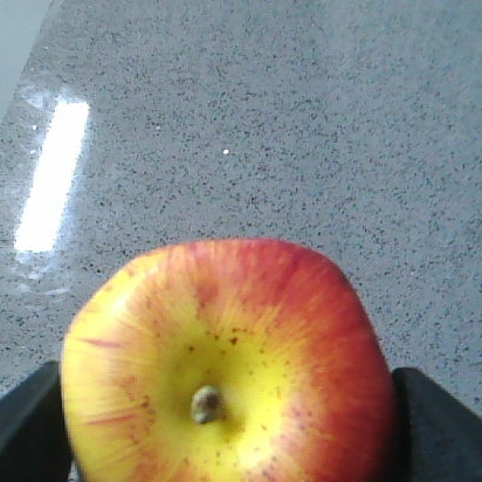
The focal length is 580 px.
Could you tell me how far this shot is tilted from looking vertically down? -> about 41 deg
